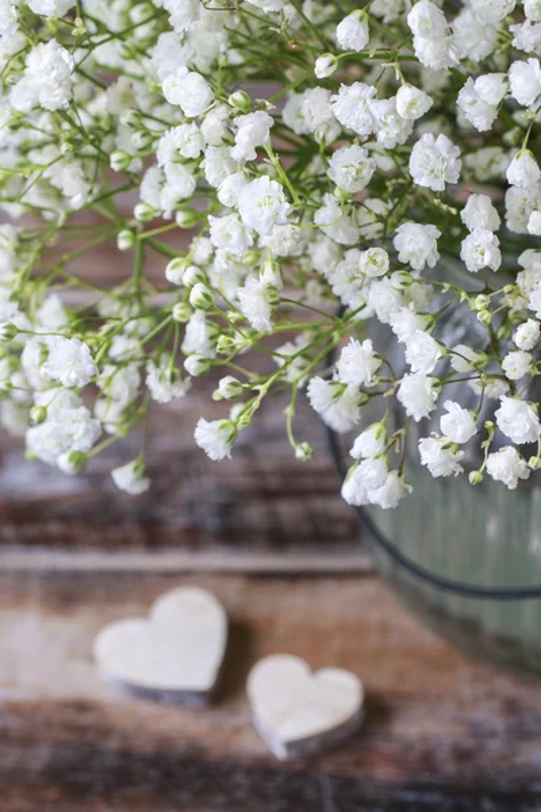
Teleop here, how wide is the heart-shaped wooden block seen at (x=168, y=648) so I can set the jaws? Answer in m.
It's about 0.025 m across.
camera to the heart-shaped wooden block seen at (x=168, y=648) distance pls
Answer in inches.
It's about 14.3 in away.
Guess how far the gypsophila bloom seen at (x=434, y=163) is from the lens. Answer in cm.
23.3 cm or so.
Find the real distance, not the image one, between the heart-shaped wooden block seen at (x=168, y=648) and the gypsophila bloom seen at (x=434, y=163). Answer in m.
Straight line: 0.168 m.
